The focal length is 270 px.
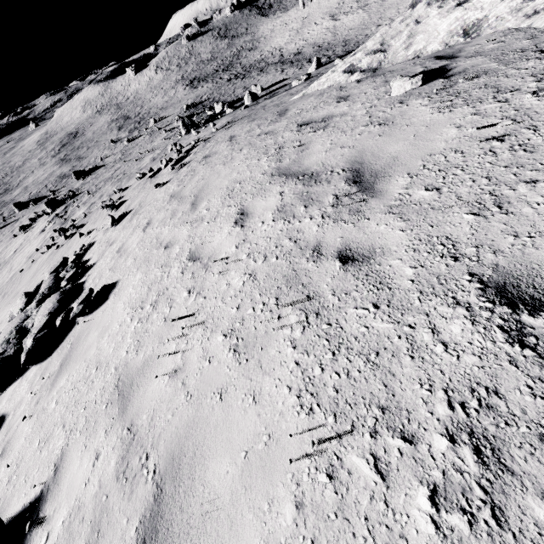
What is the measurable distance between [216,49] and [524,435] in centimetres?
10347

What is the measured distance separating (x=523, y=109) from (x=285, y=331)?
11.5ft

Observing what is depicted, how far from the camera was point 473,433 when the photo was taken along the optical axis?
1.48 m

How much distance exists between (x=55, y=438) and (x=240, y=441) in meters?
3.18

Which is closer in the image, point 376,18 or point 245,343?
point 245,343

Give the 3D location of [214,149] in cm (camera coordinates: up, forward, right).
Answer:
(417, 923, -195)

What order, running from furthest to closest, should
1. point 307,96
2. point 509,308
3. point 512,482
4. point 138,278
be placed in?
point 307,96 > point 138,278 > point 509,308 > point 512,482

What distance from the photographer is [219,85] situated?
5359cm

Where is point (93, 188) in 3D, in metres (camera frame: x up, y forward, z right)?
(8.55, 27.78, -18.19)

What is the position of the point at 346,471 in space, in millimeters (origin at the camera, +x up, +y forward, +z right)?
(-1207, 1647, 450)

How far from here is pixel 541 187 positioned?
7.32ft

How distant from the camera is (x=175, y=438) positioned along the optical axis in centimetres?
247

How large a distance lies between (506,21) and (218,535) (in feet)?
27.7

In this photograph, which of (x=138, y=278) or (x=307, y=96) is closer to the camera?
(x=138, y=278)

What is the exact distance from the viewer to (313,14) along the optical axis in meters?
60.0

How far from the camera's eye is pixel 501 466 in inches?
53.3

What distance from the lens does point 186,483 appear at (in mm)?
2135

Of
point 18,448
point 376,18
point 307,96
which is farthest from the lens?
point 376,18

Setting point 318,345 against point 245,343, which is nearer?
point 318,345

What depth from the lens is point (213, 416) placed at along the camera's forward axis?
7.80 feet

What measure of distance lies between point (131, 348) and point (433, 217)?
4.15m

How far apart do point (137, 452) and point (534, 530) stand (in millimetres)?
2906

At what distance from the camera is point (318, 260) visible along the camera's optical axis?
2.97 metres
